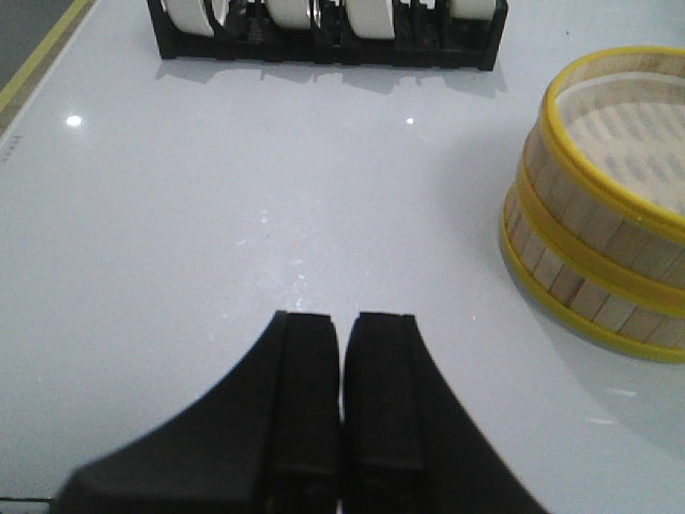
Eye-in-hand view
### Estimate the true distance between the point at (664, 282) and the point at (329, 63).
About 44.8 cm, straight-line.

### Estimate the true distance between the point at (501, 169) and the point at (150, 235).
About 33.5 cm, straight-line.

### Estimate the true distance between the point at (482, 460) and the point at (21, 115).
About 62.5 cm, straight-line.

